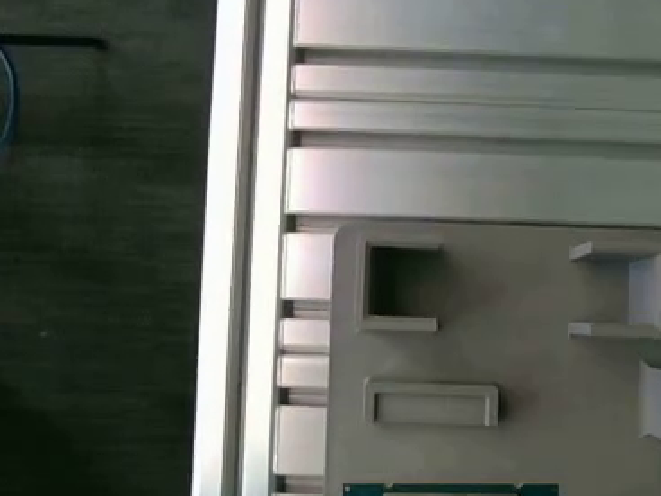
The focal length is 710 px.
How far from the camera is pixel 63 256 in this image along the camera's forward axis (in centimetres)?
124.3

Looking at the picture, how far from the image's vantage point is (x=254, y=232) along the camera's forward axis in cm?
34.4

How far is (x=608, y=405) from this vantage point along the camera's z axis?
30.5 cm

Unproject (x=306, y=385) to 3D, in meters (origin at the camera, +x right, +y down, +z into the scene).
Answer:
(-0.010, 0.063, 0.330)

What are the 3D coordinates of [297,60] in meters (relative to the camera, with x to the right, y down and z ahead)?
(-0.015, -0.089, 0.345)

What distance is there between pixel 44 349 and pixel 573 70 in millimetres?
1105

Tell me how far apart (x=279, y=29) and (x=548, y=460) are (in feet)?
0.773

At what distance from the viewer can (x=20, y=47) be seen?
1288mm

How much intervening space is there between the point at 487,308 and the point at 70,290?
1047 millimetres

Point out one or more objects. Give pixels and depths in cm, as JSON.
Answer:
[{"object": "grey holder tray", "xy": [568, 363], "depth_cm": 30.9}]

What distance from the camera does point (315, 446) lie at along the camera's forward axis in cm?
32.7

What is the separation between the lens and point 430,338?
317mm

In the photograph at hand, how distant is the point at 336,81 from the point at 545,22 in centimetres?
10.3

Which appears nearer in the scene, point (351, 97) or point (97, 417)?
point (351, 97)

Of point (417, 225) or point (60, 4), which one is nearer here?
point (417, 225)

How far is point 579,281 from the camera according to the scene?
311 millimetres

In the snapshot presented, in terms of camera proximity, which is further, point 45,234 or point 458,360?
point 45,234

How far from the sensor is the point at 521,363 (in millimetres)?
311
